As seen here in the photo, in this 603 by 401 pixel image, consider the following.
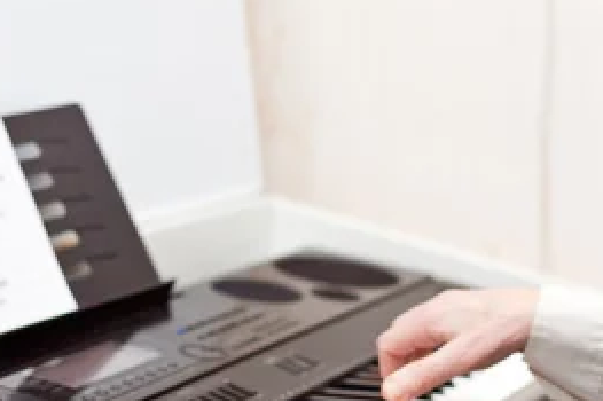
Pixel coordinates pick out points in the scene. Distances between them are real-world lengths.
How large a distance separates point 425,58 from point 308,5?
233 millimetres

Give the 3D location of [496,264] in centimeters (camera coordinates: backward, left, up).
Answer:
(-146, -25, -8)

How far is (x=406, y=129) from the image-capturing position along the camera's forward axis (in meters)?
1.71

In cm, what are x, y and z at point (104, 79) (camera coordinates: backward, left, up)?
(-143, 24, 15)

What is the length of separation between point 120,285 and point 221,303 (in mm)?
131

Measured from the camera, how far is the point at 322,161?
184 cm

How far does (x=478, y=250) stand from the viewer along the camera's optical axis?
1.68 meters

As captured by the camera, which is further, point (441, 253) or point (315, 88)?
point (315, 88)

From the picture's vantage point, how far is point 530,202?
1588 millimetres

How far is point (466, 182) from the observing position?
166 centimetres

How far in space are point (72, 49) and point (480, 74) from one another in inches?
22.5

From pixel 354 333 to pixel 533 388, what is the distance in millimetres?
206

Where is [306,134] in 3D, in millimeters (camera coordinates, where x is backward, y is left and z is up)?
(-1852, -8, 108)

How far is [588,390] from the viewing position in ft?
3.78

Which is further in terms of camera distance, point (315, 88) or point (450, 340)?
point (315, 88)

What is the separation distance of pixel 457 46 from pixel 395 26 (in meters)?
0.11

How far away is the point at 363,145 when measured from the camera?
178cm

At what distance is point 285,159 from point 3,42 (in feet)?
2.20

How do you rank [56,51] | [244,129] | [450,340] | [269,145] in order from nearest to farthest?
[450,340] → [56,51] → [244,129] → [269,145]

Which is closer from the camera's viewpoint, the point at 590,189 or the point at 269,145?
the point at 590,189

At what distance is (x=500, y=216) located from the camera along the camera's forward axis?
1630 millimetres

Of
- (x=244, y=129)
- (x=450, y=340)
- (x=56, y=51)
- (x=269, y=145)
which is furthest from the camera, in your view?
(x=269, y=145)

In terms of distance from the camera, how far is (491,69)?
1.59 m
